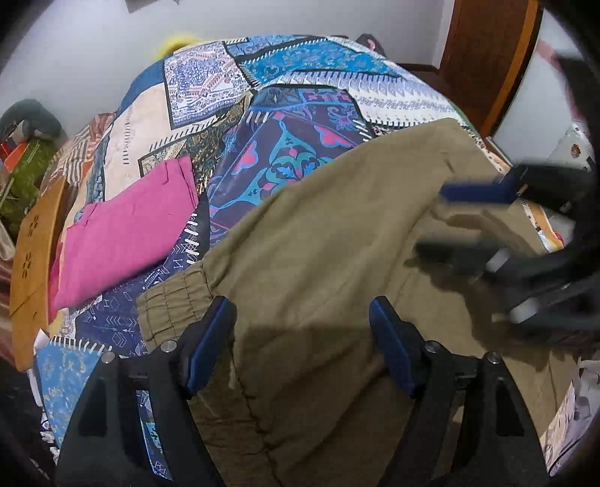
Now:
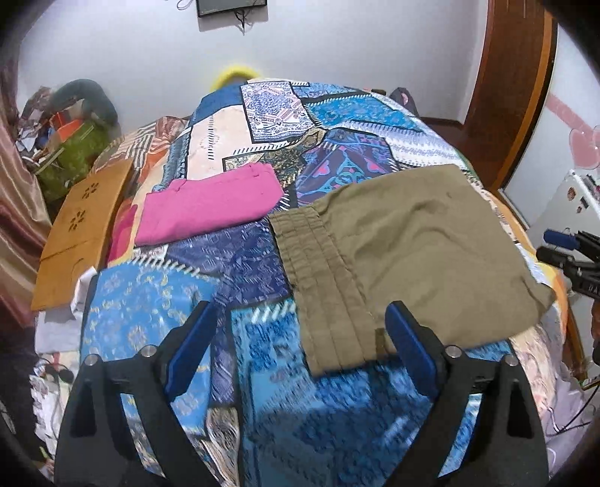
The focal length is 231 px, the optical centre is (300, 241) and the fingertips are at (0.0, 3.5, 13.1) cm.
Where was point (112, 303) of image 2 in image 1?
[55, 390]
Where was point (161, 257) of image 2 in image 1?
[72, 335]
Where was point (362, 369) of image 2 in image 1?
out of view
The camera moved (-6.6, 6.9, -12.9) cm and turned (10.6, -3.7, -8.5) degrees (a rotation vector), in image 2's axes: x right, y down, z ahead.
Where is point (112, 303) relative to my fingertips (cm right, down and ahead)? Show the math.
Same point in image 1: (55, 390)
Lens distortion: too large to triangulate
Depth by eye ≈ 21.6 cm
Right of the camera ≈ -24.3 cm
Down from the camera ≈ 8.0 cm
Offset = (right, down, depth) - fingertips = (-24.3, 8.0, 21.6) - (0.0, 3.5, 13.1) = (-24.3, 4.5, 8.5) cm
Between the fingers? no
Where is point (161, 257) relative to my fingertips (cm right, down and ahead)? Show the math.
Same point in image 1: (72, 335)
Lens distortion: too large to triangulate
Depth by eye ≈ 26.5 cm
Right of the camera ≈ -18.4 cm
Down from the camera ≈ 2.0 cm
Offset = (right, down, depth) - fingertips = (-18.4, 2.0, 26.5) - (0.0, 3.5, 13.1) = (-18.4, -1.5, 13.4) cm
Between the fingers? no
